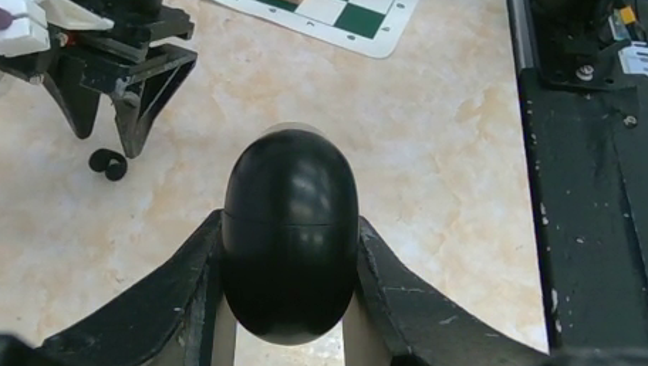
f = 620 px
What is the distance between the camera and pixel [277, 2]? Tell me briefly. Answer: It's roughly 540 mm from the lens.
Work out how far pixel [12, 183] is from pixel [87, 170]. Tell me briefly. Answer: The distance is about 51 mm.
Are the camera and pixel [12, 183] separated by more than 300 mm? True or false? Answer: True
What is the distance between pixel [401, 233] and pixel [239, 311], measured point to point? Tell me briefly. Answer: Approximately 321 mm.
Distance from camera: which is greater, pixel [239, 311] or pixel [228, 9]? Tell me briefly. Answer: Farther: pixel [228, 9]
Estimate depth: pixel [87, 170]. Tell me briefly. Answer: About 421 mm.
Where along the depth axis is pixel [401, 233], counting from the camera? Tell me briefly. Answer: Roughly 419 mm from the viewpoint.
Has pixel [67, 132] got more than 610 mm of space between it and the camera? True or false? Answer: False
